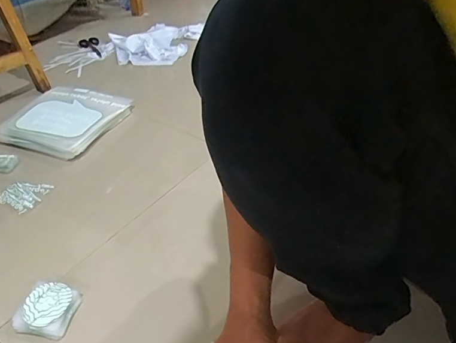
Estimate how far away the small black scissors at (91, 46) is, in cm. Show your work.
Edges: (78, 42), (101, 54)
Physical size across the line of sight ~ 9.9 cm
Apparent size = sqrt((101 - 78)**2 + (54 - 42)**2) = 26 px
Focal length ~ 370 px
Distance = focal length * physical size / apparent size = 370 * 9.9 / 26 = 140.9 cm
